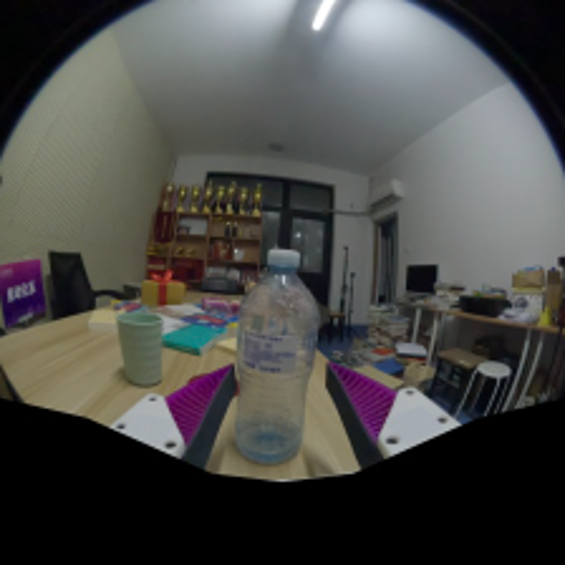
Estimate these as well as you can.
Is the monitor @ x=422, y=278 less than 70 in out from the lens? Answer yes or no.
no
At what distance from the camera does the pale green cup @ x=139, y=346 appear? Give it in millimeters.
Depth: 255 mm.
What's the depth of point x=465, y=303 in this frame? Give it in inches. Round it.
About 53 in.
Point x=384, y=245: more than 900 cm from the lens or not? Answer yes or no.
no
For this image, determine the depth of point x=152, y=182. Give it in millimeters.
Somewhere near 2594 mm.
